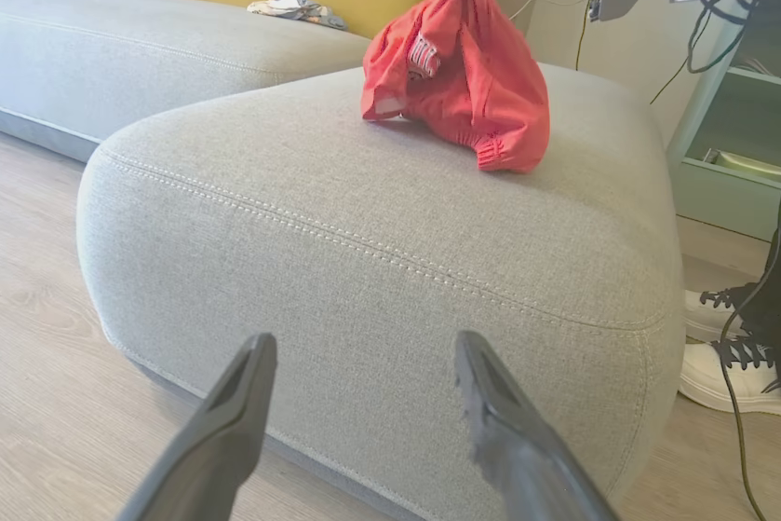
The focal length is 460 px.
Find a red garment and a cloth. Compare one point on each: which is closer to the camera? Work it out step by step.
Red garment: at (453, 75), depth: about 37.6 cm
Cloth: at (289, 5), depth: about 109.5 cm
Depths: 37.6 < 109.5
Closer: red garment
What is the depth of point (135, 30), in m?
0.873
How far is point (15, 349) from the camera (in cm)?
63.9
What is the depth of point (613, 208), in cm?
38.3
